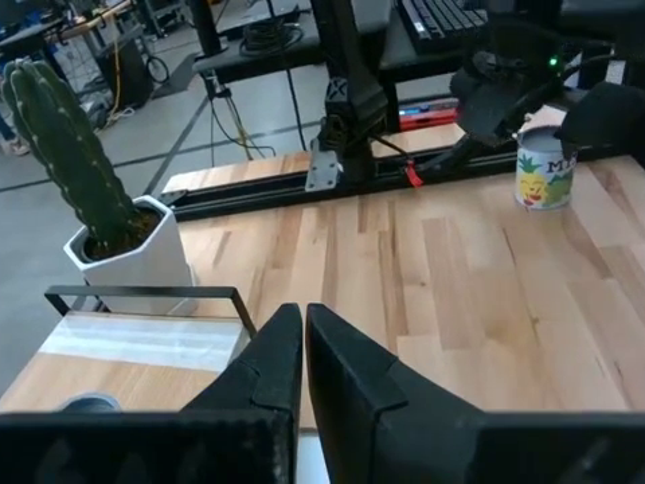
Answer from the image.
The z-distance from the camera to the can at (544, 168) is 52 centimetres.
